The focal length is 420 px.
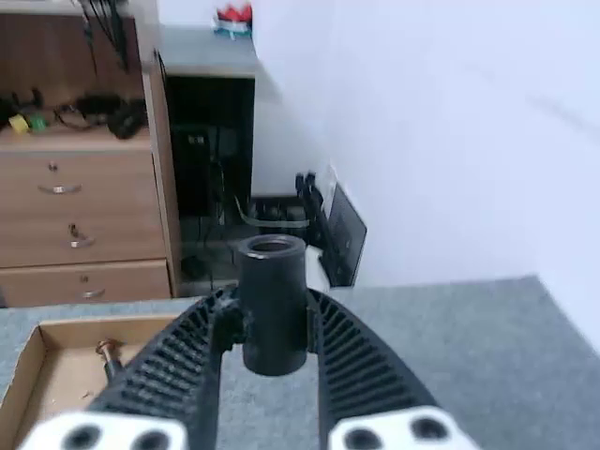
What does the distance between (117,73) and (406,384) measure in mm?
1304

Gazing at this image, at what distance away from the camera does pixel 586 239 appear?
48.5 centimetres

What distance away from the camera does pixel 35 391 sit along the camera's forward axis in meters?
0.423

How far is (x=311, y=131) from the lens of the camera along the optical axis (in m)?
1.535

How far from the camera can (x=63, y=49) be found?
3.712 ft

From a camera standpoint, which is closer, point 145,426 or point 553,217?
point 145,426

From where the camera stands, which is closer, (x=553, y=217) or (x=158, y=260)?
(x=553, y=217)

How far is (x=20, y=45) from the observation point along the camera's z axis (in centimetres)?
110.1

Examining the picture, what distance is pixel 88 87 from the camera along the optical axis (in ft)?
3.948

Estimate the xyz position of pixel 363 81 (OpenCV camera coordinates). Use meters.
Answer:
(0.177, -0.361, 1.113)

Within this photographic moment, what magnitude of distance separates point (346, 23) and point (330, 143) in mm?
367

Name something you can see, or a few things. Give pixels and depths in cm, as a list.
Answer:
- upright sleeve (272, 282): 11.4 cm

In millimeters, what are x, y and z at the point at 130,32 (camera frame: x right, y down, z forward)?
(-402, -456, 1043)

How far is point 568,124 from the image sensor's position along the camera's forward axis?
19.66 inches

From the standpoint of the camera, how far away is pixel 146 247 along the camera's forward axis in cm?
122.9

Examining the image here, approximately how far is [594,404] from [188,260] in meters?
1.249

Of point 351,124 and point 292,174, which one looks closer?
point 351,124

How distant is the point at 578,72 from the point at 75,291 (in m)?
1.276
